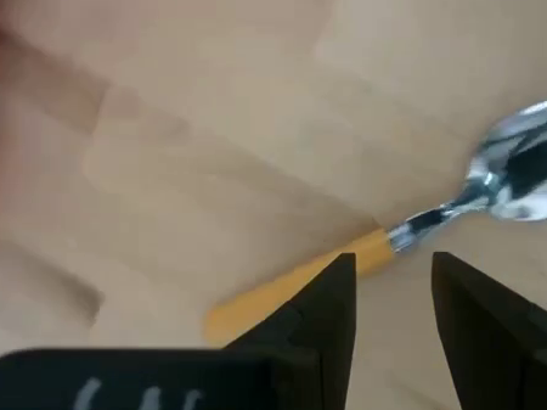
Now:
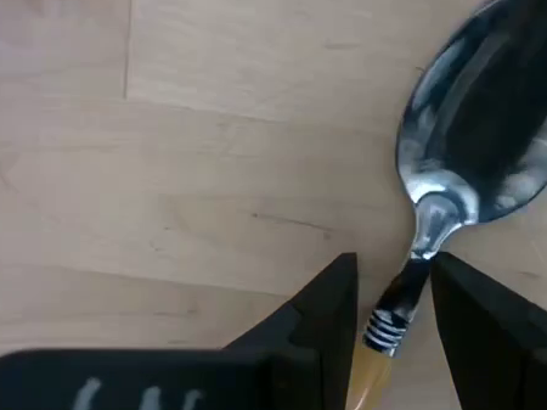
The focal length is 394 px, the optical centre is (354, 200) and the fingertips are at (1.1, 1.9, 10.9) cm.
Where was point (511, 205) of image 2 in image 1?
[531, 214]
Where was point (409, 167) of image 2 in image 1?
[482, 159]
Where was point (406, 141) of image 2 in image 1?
[490, 149]
